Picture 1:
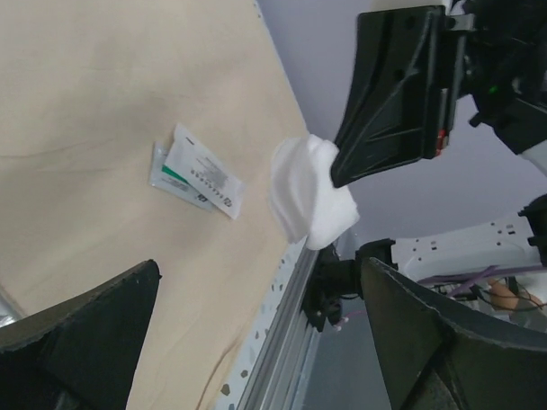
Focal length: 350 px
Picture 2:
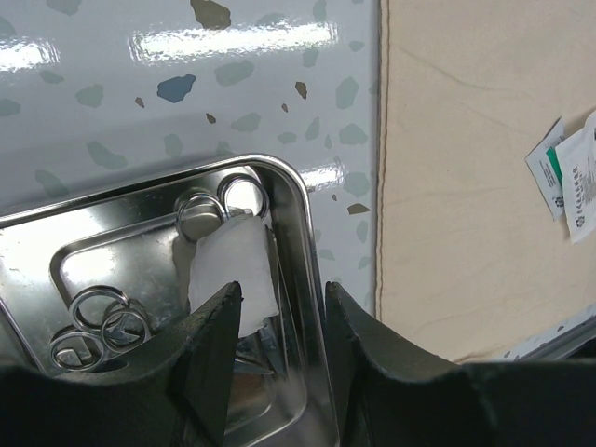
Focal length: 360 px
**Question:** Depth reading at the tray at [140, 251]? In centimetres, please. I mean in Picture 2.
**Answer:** The depth is 19.5 cm.

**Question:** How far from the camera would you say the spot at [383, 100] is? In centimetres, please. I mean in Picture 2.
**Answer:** It's roughly 22.6 cm from the lens.

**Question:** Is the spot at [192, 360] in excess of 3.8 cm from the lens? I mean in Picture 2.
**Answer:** Yes

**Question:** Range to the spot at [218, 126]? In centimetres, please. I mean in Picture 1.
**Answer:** That's 46.5 cm.

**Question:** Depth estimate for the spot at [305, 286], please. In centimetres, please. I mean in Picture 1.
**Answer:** 59.2 cm, roughly.

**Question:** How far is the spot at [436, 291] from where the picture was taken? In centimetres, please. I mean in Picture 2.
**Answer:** Roughly 31.0 cm.

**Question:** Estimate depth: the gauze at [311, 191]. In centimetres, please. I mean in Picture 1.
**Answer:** 20.9 cm or so.

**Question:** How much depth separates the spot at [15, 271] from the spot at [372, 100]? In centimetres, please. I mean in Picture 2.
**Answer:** My estimate is 5.4 cm.

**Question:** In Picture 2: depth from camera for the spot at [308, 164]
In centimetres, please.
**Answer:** It's roughly 22.3 cm from the lens.

